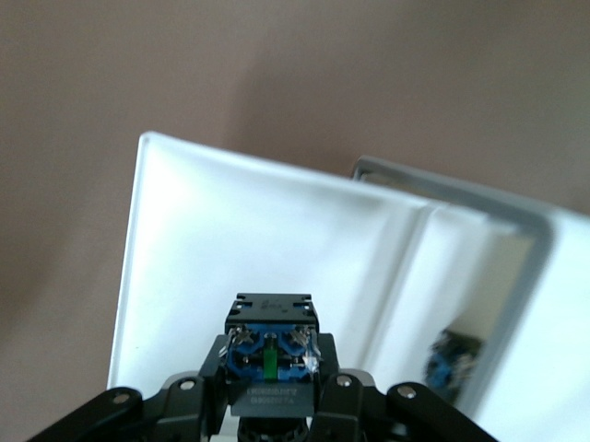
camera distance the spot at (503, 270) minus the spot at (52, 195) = -17.6 cm.
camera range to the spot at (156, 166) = 24.1 cm.
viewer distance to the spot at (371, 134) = 41.5 cm.
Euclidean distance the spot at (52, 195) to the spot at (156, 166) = 22.5 cm.
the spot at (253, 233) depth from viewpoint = 27.2 cm.
